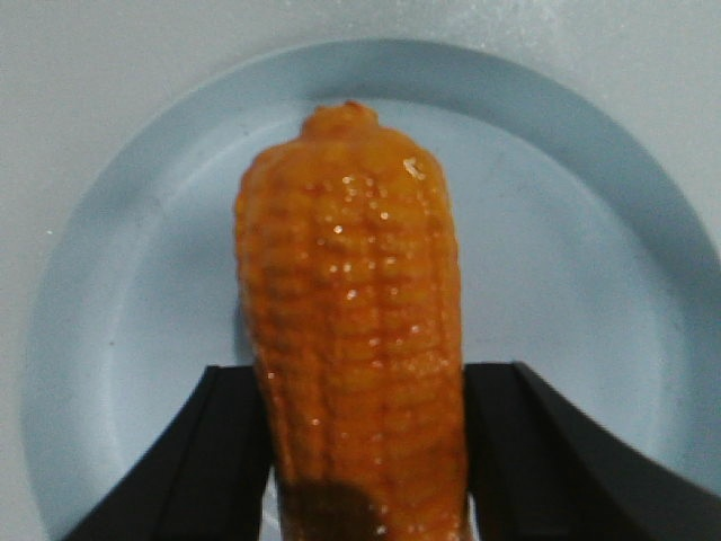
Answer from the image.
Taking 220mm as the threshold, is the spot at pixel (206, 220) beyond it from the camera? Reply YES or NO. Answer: NO
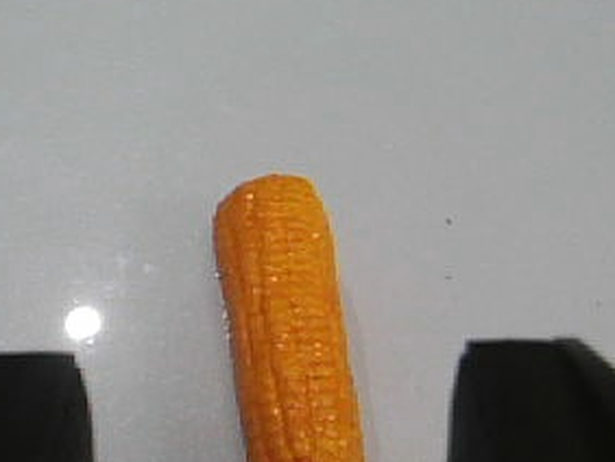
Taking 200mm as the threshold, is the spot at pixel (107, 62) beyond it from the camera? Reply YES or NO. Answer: YES
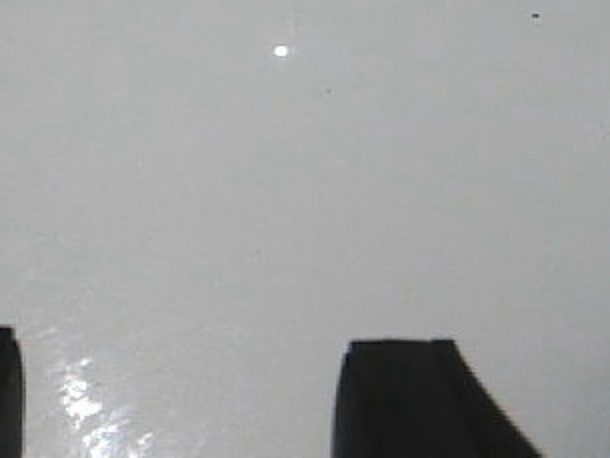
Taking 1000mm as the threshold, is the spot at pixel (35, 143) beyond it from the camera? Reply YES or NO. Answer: NO
